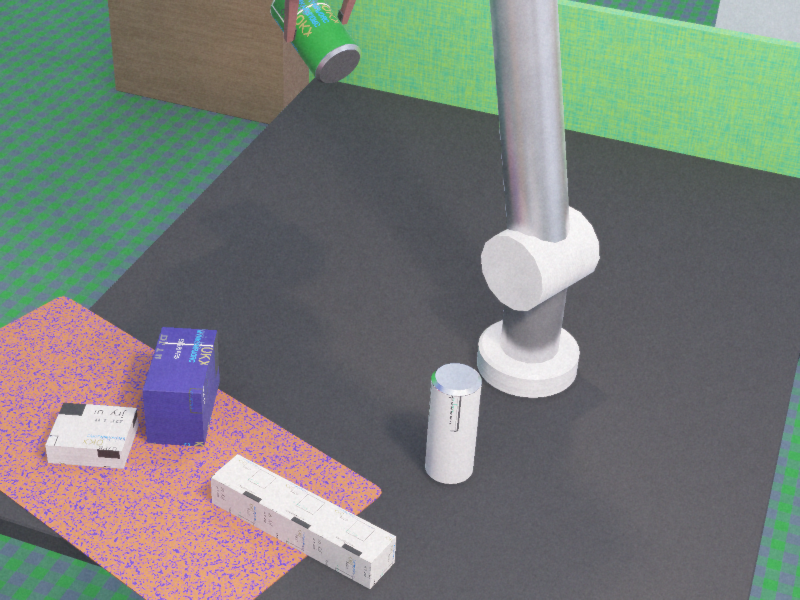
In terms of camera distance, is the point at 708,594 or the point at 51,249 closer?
the point at 708,594

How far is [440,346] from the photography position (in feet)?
5.436

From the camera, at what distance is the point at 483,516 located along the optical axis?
141.9cm

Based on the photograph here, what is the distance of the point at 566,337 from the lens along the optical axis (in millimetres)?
1625

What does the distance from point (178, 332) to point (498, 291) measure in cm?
37.1

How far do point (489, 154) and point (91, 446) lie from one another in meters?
0.866

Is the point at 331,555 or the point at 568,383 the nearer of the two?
the point at 331,555

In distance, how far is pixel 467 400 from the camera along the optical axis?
1.384 m

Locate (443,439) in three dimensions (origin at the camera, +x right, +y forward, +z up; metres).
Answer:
(0.046, 1.416, -0.149)

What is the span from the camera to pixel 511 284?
1512 mm

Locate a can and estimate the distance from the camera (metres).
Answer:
(321, 40), 1.628 metres

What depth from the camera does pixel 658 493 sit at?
145.9 centimetres

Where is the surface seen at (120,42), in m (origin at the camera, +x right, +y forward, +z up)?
(-0.847, 4.029, 0.781)

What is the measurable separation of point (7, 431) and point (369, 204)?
0.650 meters

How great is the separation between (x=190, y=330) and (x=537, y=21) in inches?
20.67

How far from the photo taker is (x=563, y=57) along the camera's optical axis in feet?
6.781

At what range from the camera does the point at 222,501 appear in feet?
4.601

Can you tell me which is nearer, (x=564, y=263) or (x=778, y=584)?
(x=564, y=263)
